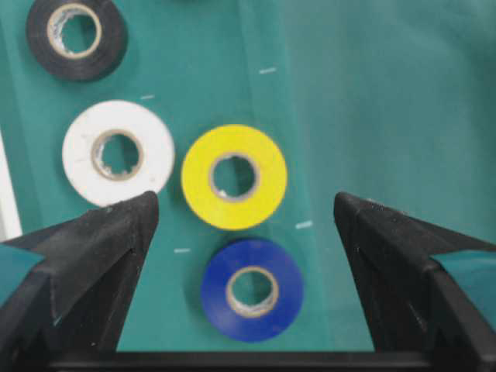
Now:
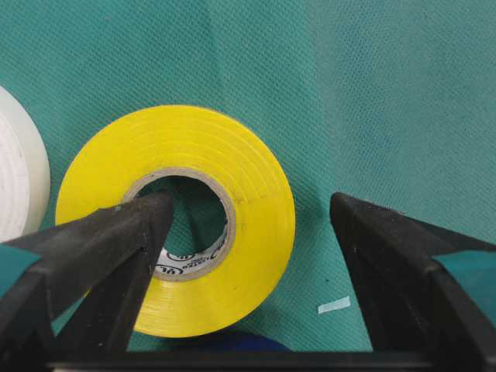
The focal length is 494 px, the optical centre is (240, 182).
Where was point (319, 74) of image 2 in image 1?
[298, 115]
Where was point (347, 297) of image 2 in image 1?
[309, 220]
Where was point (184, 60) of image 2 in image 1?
[237, 107]
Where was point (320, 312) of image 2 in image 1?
[297, 228]
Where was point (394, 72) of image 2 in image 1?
[332, 115]
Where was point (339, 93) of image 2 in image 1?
[306, 124]
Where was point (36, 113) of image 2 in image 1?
[170, 127]
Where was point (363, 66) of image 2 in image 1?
[318, 112]
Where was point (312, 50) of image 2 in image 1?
[295, 104]
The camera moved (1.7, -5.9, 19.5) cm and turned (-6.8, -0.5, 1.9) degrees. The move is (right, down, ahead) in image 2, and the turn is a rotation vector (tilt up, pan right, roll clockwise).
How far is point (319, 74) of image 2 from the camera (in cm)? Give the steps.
Match in image 1: (298, 115)
Lens distortion: small
Without the rotation = (298, 115) rotated by (6.8, 0.5, -1.9) degrees = (301, 52)
Parallax in y = 52 - 74 = -22 px
Pixels from centre = 52 - 182 = -130 px
Depth = (focal length * move down - pixels from centre * move ahead) / parallax = (494 * (-5.9) - (-130) * 19.5) / (-22) = (-2914.6 - (-2535)) / (-22) = -379.6 / (-22) = 17.3 cm
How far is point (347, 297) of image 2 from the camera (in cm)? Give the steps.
Match in image 1: (309, 220)
Lens distortion: small
Without the rotation = (309, 220) rotated by (6.8, 0.5, -1.9) degrees = (314, 159)
Parallax in y = 159 - 297 = -138 px
Pixels from centre = 159 - 182 = -23 px
Depth = (focal length * move down - pixels from centre * move ahead) / parallax = (494 * (-5.9) - (-23) * 19.5) / (-138) = (-2914.6 - (-448.5)) / (-138) = -2466.1 / (-138) = 17.9 cm
